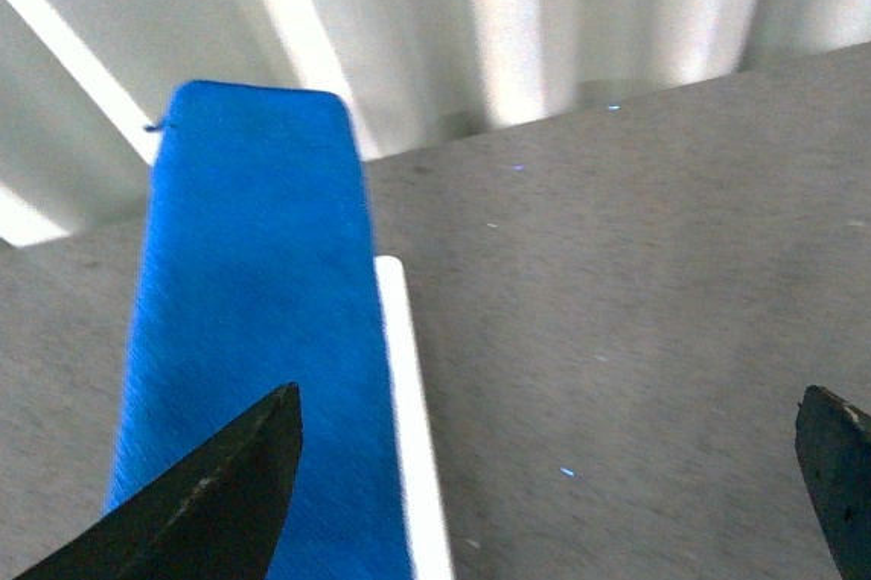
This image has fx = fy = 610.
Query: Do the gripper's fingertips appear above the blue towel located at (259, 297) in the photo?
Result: no
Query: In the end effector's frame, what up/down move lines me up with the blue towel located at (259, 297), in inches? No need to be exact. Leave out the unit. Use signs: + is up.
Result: -3
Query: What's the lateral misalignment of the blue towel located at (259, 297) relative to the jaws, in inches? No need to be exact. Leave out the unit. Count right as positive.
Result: -4
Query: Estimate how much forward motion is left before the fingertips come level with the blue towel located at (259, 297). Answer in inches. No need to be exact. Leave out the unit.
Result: 6
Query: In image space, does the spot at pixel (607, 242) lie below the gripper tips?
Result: no
